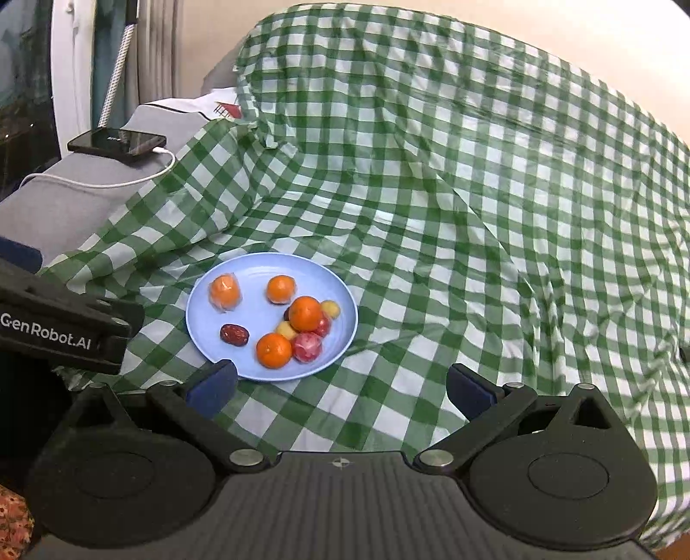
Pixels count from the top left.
[request] Can you tell how far the wrapped red fruit @ x=307, y=347 is from the camera, in cm? Number only. (Use "NOT_FOUND" if it's out of view.)
[reply] 32.3
[request] Work out how far pixel x=424, y=133 is from the camera's viewpoint. I need it in cm. Number only.
[reply] 55.5
[request] Where in the image do you see the black phone, and how far from the camera (in cm)? (Use "NOT_FOUND" if it's out of view.)
[reply] x=117, y=141, 33.3 cm
[request] Which is at a greater distance from the camera, the light blue plate or pixel x=603, y=419? (Use "NOT_FOUND" if it's out of view.)
[reply] light blue plate
[request] Locate a red date and estimate the distance from the camera (cm). (Use "NOT_FOUND" if it's out of view.)
[reply] x=234, y=334, 32.8 cm
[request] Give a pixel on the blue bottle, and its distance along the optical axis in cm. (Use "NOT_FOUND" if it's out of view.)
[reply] NOT_FOUND
